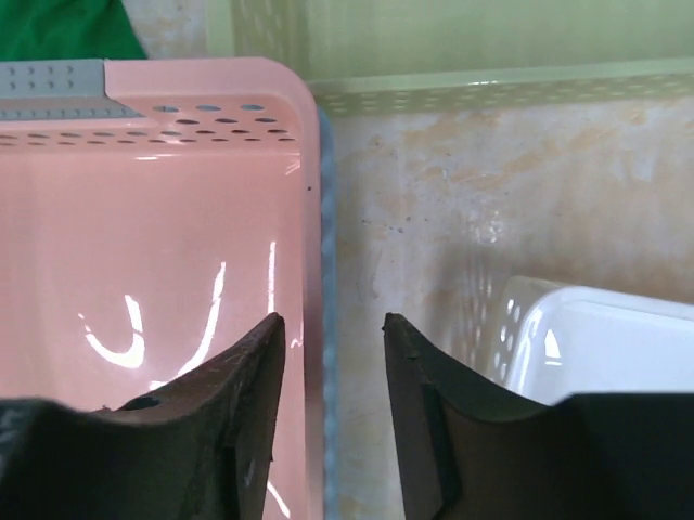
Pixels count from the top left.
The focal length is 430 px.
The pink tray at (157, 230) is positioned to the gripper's left.
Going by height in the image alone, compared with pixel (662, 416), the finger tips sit higher.
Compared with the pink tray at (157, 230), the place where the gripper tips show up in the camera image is lower.
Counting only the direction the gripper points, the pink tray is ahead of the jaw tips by 8 cm.
